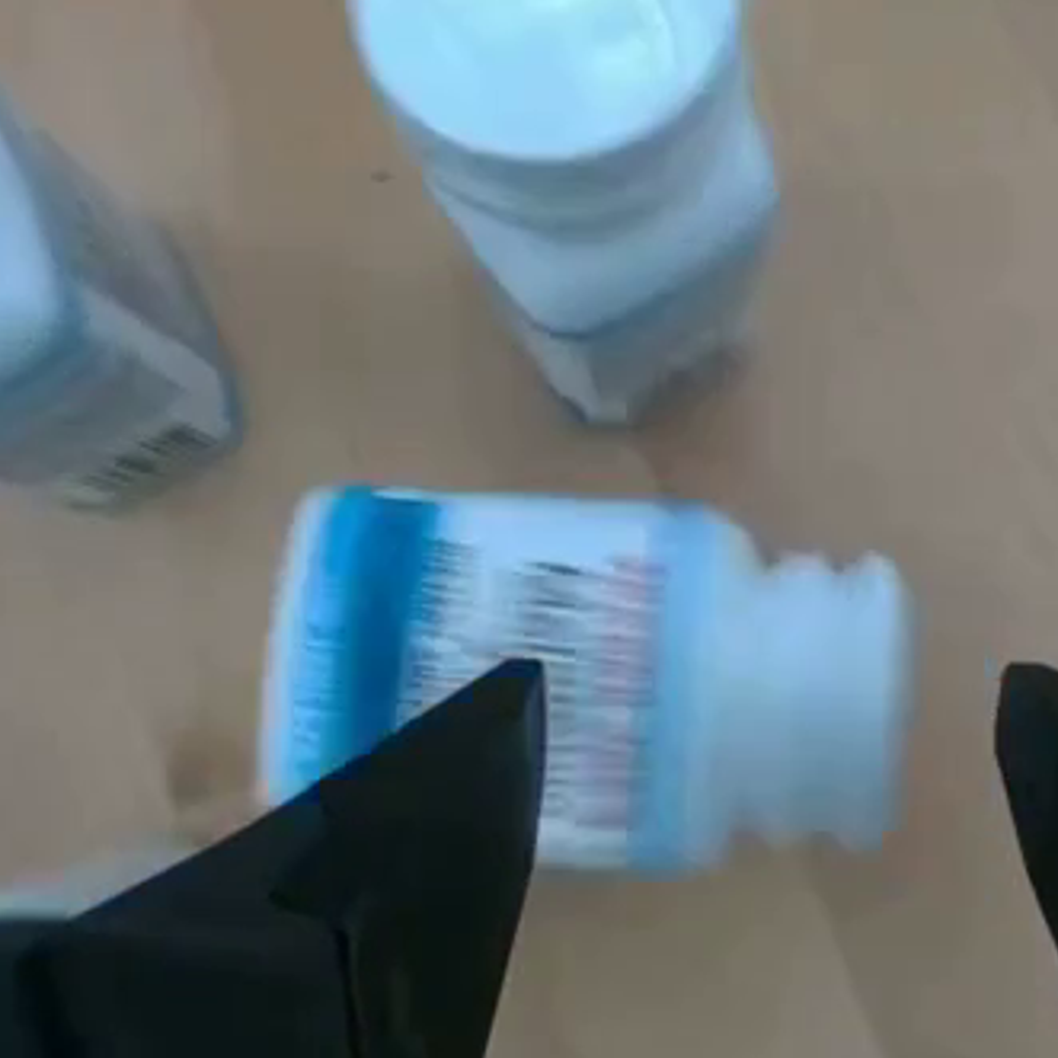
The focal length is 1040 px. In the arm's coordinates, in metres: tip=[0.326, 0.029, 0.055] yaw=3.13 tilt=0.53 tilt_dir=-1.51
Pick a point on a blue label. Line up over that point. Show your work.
Blue label: at (583, 714)
Going straight down, the gripper lands at: (769, 714)
Gap right in the image ≈ -0.023 m
Gap up in the image ≈ 0.001 m
Image right, in the arm's axes = (cos(yaw), sin(yaw)) = (cos(3.13), sin(3.13)) = (-1.000, 0.012)
Image up, in the arm's axes = (-sin(yaw), cos(yaw)) = (-0.012, -1.000)
Move = gap right × image right + gap up × image up = -0.023 × (-1.000, 0.012) + 0.001 × (-0.012, -1.000) = (0.023, -0.001) m
Goal = tip + move = (0.326, 0.029) + (0.023, -0.001) = (0.349, 0.028) m
Distance to move = √(0.023² + (-0.001)²) = 0.023 m
Already lined up (within 0.02 m)? 0.023 ≥ 0.02, so no
